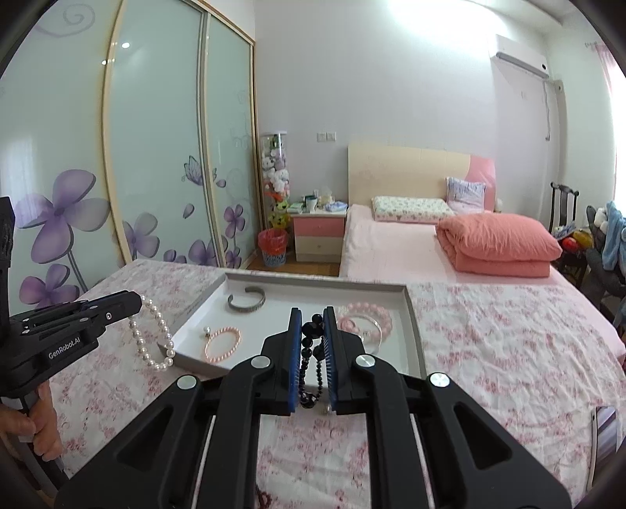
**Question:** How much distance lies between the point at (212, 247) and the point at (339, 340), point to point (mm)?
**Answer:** Somewhere around 1715 millimetres.

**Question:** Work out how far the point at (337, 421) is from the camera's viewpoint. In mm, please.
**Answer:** Roughly 201 millimetres.

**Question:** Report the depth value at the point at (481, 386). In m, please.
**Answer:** About 0.205 metres from the camera.

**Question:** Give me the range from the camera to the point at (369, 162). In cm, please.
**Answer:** The point at (369, 162) sits about 201.8 centimetres away.

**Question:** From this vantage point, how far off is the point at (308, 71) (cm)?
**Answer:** 181.0 centimetres, roughly.

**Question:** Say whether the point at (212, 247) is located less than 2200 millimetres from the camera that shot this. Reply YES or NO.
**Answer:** YES

